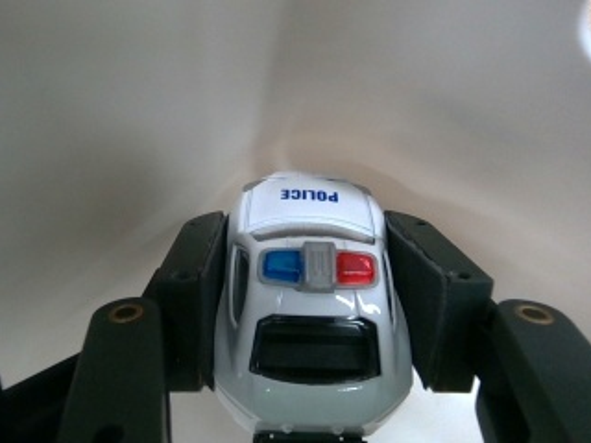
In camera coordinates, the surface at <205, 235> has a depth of 8.1 cm.
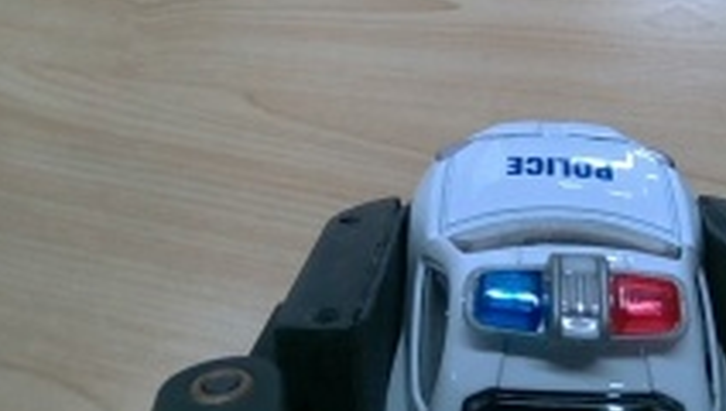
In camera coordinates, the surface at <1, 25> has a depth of 28.8 cm.
